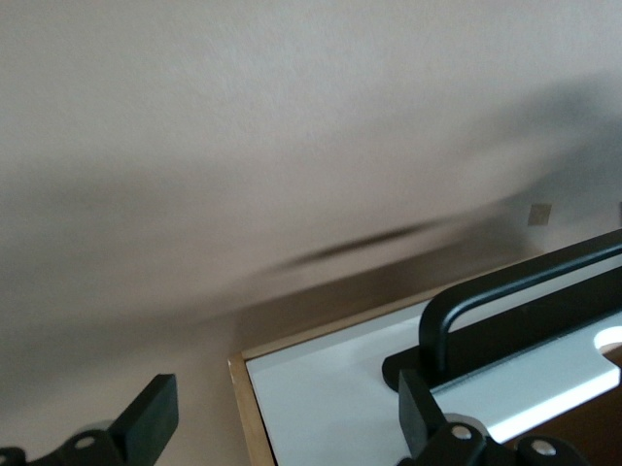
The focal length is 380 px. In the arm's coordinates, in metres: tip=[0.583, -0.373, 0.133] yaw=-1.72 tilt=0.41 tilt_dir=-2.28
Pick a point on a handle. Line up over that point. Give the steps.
Handle: at (461, 298)
Spot straight below the gripper: (237, 268)
Offset right in the image: about 0.107 m
Offset up in the image: about 0.010 m (as if seen from straight overhead; perspective puts the point's pixel below the landing spot)
Image right, in the arm's axes = (cos(yaw), sin(yaw)) = (cos(-1.72), sin(-1.72)) = (-0.149, -0.989)
Image up, in the arm's axes = (-sin(yaw), cos(yaw)) = (0.989, -0.149)
Move = offset right * image right + offset up * image up = 0.107 * (-0.149, -0.989) + 0.010 * (0.989, -0.149) = (-0.006, -0.107) m
New position = tip + move = (0.583, -0.373) + (-0.006, -0.107) = (0.577, -0.480) m
Length of the move = sqrt((-0.006)^2 + (-0.107)^2) = 0.107 m
Lined up before moving (within 0.02 m)? 0.107 >= 0.02, so no
